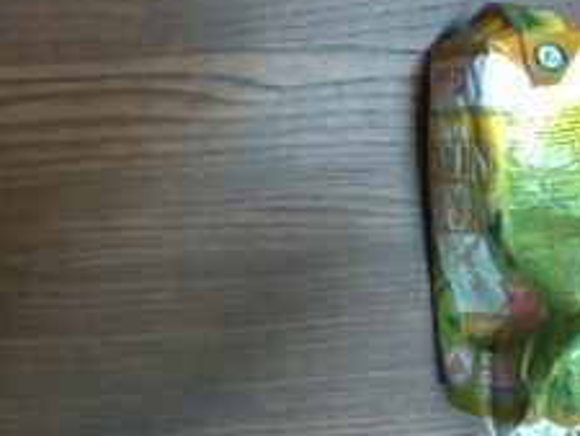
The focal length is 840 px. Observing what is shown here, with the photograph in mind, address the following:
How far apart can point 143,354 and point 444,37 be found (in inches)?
6.22

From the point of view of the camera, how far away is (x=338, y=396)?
0.315m

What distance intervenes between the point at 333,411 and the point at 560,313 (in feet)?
0.326

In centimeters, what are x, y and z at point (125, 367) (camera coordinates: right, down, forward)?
(-5.9, 5.4, 30.8)

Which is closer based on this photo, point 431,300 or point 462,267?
point 462,267

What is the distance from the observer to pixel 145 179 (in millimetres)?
300

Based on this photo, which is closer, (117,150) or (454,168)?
(454,168)

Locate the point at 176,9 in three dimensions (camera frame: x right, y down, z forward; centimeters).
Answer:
(-3.9, -7.2, 29.3)

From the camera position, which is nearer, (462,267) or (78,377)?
(462,267)

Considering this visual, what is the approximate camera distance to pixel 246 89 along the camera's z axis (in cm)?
29.8

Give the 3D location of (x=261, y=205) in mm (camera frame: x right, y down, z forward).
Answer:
(-10, -5, 304)

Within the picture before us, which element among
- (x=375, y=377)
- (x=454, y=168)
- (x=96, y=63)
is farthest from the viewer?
(x=375, y=377)

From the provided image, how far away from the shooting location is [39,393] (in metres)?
0.308

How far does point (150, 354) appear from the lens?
0.308 meters

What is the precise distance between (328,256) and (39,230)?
102 mm

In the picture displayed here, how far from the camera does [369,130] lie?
0.302 metres

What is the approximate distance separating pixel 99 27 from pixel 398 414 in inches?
6.99

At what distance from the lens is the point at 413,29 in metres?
0.298

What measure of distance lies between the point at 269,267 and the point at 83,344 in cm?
7.2

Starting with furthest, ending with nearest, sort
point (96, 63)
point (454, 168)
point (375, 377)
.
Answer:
point (375, 377) → point (96, 63) → point (454, 168)

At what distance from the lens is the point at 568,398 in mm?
258

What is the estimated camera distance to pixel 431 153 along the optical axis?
0.940 feet
